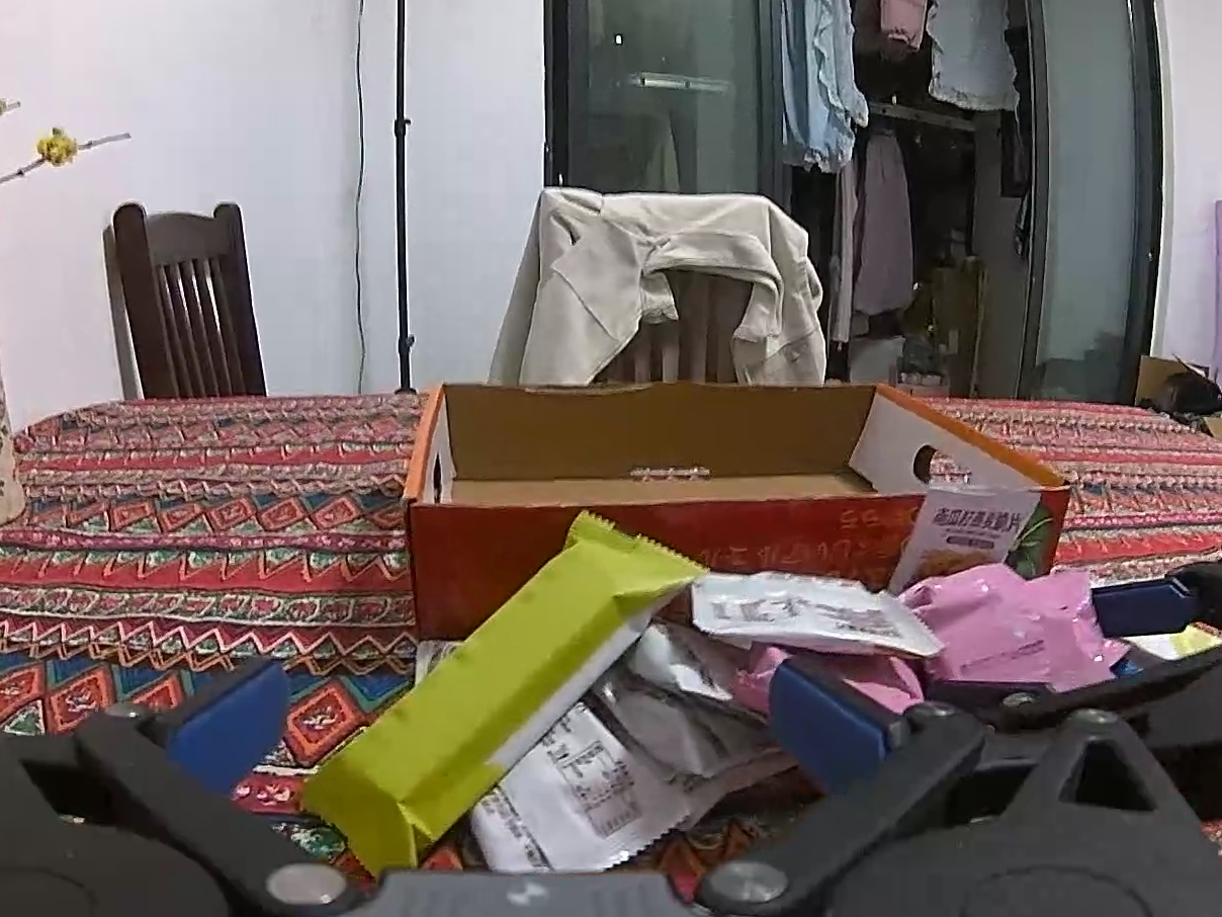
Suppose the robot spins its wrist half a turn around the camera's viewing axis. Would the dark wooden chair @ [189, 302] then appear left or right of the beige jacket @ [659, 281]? right
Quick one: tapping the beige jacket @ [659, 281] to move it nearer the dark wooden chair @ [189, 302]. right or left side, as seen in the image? right
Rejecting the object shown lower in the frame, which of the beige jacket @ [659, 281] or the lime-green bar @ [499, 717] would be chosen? the beige jacket
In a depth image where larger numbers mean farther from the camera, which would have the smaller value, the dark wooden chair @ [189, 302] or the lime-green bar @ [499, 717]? the lime-green bar
